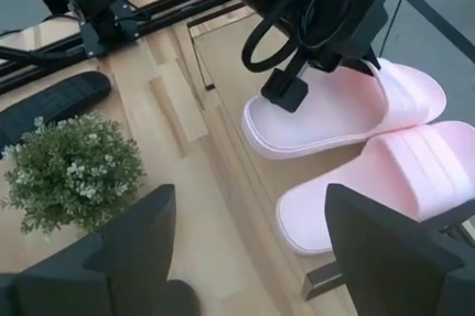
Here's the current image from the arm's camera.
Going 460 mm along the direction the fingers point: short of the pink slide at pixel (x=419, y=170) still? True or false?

false

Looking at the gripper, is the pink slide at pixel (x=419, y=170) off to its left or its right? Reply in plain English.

The answer is right.

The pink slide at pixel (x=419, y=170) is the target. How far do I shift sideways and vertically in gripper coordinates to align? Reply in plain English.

Move 187 mm to the right and 102 mm down.

